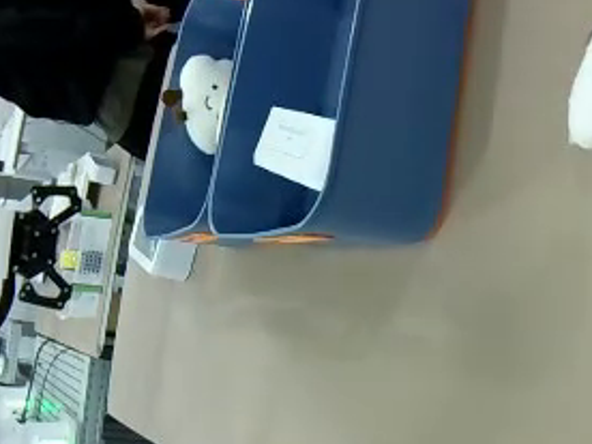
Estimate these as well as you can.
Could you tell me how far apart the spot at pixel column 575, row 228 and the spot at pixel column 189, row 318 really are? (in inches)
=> around 23.4 inches
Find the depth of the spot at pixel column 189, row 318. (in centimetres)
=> around 91.8 centimetres
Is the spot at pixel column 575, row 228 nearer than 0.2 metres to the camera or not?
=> no
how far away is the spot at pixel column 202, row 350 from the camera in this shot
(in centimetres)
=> around 86.1 centimetres
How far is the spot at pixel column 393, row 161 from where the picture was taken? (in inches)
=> around 19.4 inches
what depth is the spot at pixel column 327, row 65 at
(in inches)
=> around 27.6 inches
